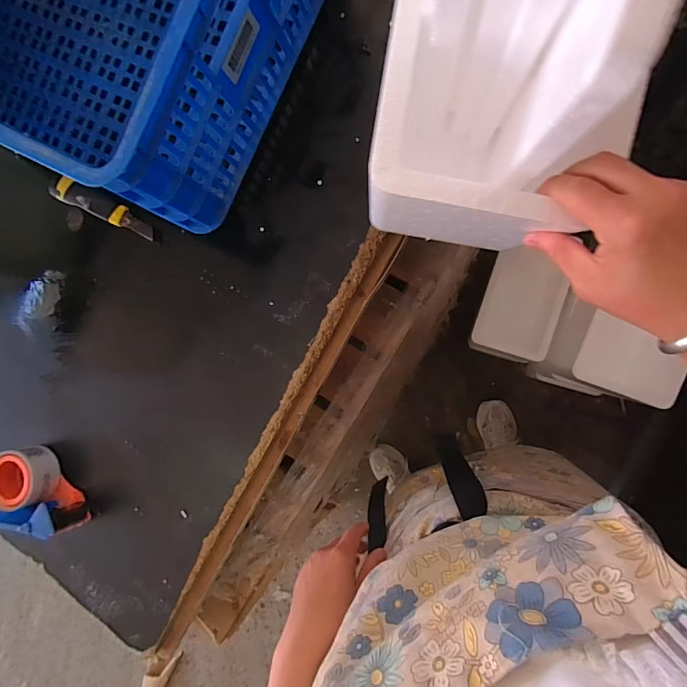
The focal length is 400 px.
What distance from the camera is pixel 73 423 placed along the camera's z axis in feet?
1.928

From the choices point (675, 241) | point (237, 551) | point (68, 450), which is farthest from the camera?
point (237, 551)

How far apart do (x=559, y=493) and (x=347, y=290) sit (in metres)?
0.327

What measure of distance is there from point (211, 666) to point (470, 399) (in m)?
1.308

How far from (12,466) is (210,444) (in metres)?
0.280

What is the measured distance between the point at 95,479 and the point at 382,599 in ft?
1.606

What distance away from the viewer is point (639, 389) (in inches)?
26.69

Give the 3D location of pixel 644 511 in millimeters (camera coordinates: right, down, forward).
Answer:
(643, 357, 826)

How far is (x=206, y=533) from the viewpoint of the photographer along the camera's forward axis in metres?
0.541

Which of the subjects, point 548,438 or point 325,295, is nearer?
point 325,295

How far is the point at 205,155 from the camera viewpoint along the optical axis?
47.4 cm

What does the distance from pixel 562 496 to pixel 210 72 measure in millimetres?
565

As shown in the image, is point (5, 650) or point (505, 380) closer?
point (505, 380)

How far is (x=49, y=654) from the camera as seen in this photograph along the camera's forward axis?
5.080ft

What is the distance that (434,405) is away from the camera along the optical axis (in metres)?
1.260

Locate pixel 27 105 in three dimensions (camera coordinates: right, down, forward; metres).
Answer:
(-0.477, -0.361, 0.624)

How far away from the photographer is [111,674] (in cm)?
148.2

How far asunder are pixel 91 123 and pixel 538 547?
748 millimetres

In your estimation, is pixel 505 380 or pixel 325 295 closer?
pixel 325 295

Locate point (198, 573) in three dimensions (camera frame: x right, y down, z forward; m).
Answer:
(-0.197, 0.314, 0.549)

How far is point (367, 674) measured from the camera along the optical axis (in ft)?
0.761

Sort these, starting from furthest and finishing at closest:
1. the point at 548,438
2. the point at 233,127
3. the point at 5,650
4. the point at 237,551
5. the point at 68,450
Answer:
1. the point at 5,650
2. the point at 548,438
3. the point at 237,551
4. the point at 68,450
5. the point at 233,127

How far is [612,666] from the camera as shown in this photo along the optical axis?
17.7 cm
